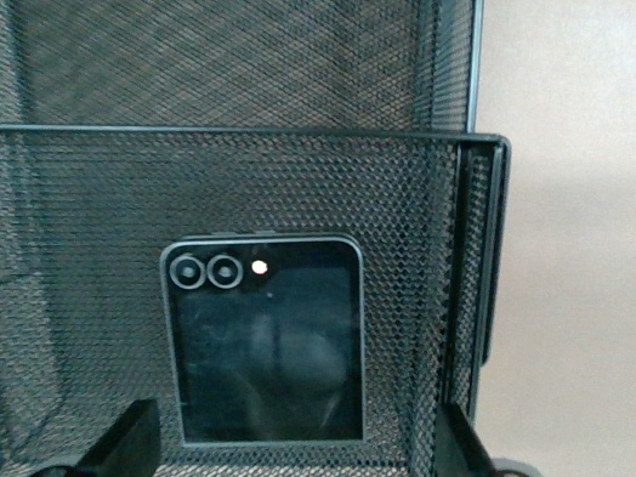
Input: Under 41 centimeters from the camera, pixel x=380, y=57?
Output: Yes
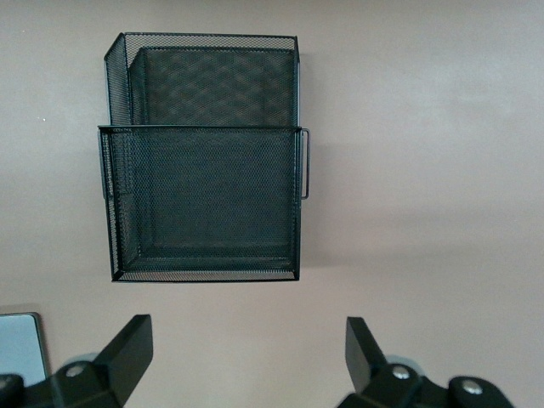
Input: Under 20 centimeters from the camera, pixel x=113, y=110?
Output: No
